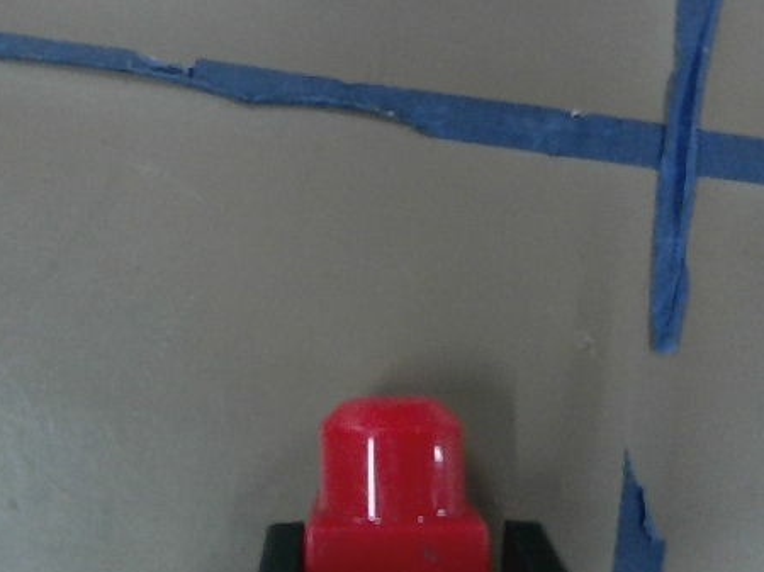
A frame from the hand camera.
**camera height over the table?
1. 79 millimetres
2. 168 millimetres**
2. 168 millimetres

